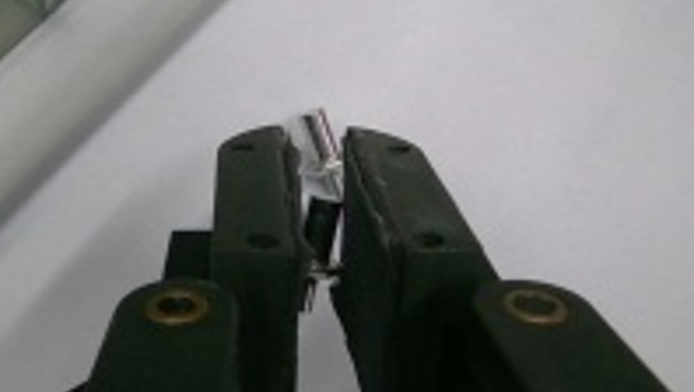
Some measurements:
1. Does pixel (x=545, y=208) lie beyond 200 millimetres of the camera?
No
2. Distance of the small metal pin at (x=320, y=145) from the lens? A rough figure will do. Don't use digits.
One hundred thirty-six millimetres
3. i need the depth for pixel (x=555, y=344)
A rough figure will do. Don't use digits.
Sixty-nine millimetres
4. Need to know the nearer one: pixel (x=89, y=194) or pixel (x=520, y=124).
Pixel (x=89, y=194)
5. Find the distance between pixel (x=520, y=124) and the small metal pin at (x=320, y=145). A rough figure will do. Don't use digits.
Forty-one millimetres
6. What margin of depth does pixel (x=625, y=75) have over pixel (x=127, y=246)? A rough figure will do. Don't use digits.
Thirty-six millimetres
